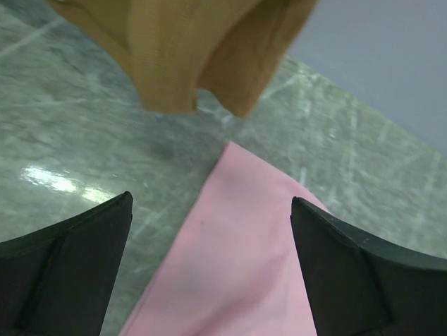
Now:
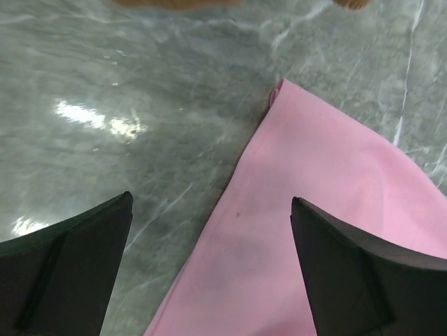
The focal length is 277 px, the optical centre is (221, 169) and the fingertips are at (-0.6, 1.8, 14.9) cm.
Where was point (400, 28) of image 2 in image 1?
[298, 116]
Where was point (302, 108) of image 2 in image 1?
[242, 158]
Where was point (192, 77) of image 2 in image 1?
[175, 137]
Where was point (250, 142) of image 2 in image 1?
[209, 177]
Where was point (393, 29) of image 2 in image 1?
[293, 116]
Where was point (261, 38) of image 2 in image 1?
[216, 117]
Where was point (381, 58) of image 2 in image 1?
[288, 132]
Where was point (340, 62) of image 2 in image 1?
[264, 133]
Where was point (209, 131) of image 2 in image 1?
[183, 169]
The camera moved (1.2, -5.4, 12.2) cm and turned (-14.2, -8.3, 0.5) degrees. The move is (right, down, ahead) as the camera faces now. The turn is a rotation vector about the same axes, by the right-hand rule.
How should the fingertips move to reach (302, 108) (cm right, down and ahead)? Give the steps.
In image 1: (242, 158)
Lens distortion: small
With the camera's turn undone = (242, 158) rotated by (14.2, 8.3, -0.5) degrees = (285, 86)
Disparity in y = 86 − 108 = -22 px
Pixels from centre = 86 − 169 = -83 px
Depth = (focal length × move down − pixels from centre × move ahead) ÷ disparity = (277 × (-5.4) − (-83) × 12.2) ÷ (-22) = (-1495.8 − (-1012.6)) ÷ (-22) = -483.2 ÷ (-22) = 22.0 cm
Right of the camera = (x − centre x) × depth ÷ focal length = (302 − 221) × 22.0 ÷ 277 = 6.4 cm
Down from the camera = (y − centre y) × depth ÷ focal length = (108 − 169) × 22.0 ÷ 277 = -4.8 cm
From the fingertips = (right, down, depth) − fingertips = (6.4, -4.8, 22.0) − (-0.6, 1.8, 14.9) = (7.0, -6.6, 7.1) cm
Between the fingers? no
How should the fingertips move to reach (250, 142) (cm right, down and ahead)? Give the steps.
In image 1: (209, 177)
Lens distortion: small
With the camera's turn undone = (209, 177) rotated by (14.2, 8.3, -0.5) degrees = (249, 107)
Disparity in y = 107 − 142 = -35 px
Pixels from centre = 107 − 169 = -62 px
Depth = (focal length × move down − pixels from centre × move ahead) ÷ disparity = (277 × (-5.4) − (-62) × 12.2) ÷ (-35) = (-1495.8 − (-756.4)) ÷ (-35) = -739.4 ÷ (-35) = 21.1 cm
Right of the camera = (x − centre x) × depth ÷ focal length = (250 − 221) × 21.1 ÷ 277 = 2.2 cm
Down from the camera = (y − centre y) × depth ÷ focal length = (142 − 169) × 21.1 ÷ 277 = -2.1 cm
From the fingertips = (right, down, depth) − fingertips = (2.2, -2.1, 21.1) − (-0.6, 1.8, 14.9) = (2.8, -3.9, 6.2) cm
Between the fingers? no
